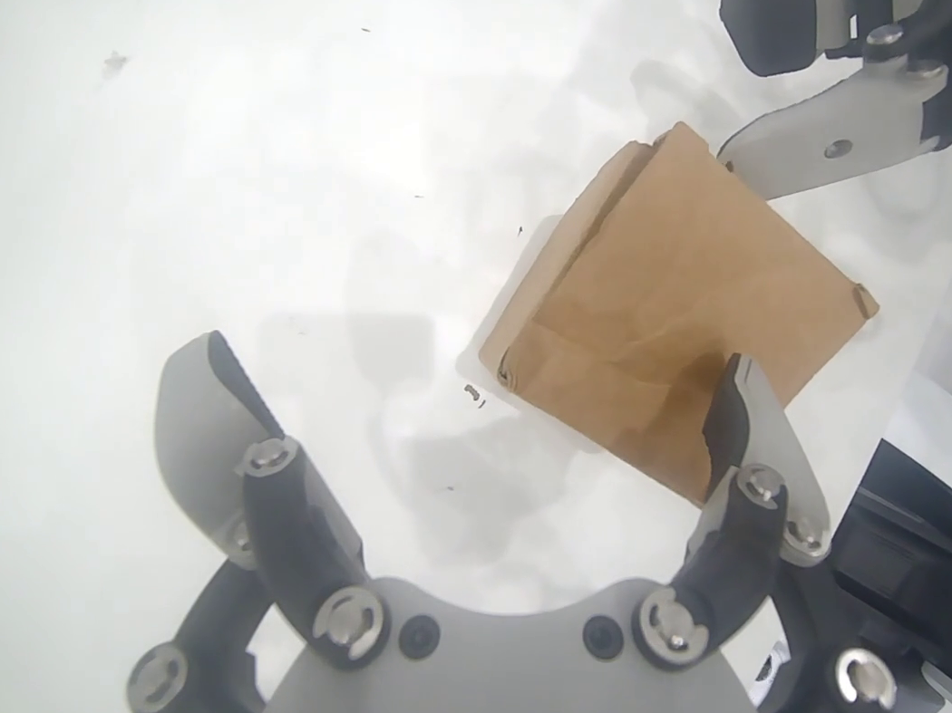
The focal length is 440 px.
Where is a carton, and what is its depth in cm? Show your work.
Location: (681, 286)
Edges: (569, 425), (770, 206)
Size in the image = sqrt((770 - 569)**2 + (425 - 206)**2) = 297 px
Real size ~ 8.4 cm
Distance from the camera = focal length * real size / size in the image = 440 * 8.4 / 297 = 12.4 cm
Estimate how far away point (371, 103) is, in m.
0.191
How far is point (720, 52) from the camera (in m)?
0.216
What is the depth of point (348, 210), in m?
0.190
